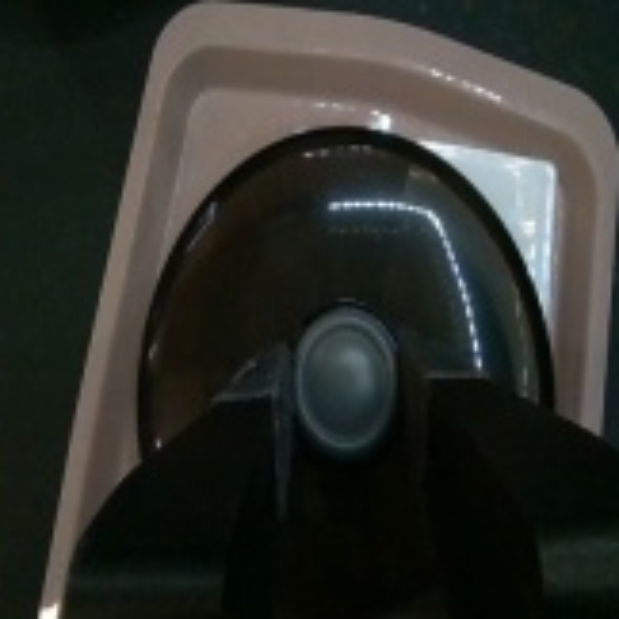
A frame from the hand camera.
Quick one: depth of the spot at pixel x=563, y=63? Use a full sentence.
Relative to the camera, the spot at pixel x=563, y=63 sits at a depth of 19.6 centimetres.

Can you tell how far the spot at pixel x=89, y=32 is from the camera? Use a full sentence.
The image puts the spot at pixel x=89, y=32 at a depth of 21.2 centimetres.

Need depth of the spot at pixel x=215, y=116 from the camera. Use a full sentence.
From where the picture was taken, the spot at pixel x=215, y=116 is about 20.1 centimetres away.

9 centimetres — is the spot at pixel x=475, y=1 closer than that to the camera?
No

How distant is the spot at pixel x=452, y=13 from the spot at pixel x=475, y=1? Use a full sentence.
The 3D distance between the spot at pixel x=475, y=1 and the spot at pixel x=452, y=13 comes to 0.8 centimetres.

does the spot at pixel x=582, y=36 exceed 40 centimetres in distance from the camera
No

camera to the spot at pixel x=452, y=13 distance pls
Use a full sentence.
Seen from the camera, the spot at pixel x=452, y=13 lies at a depth of 20.1 centimetres.

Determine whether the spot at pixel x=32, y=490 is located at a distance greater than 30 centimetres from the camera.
No

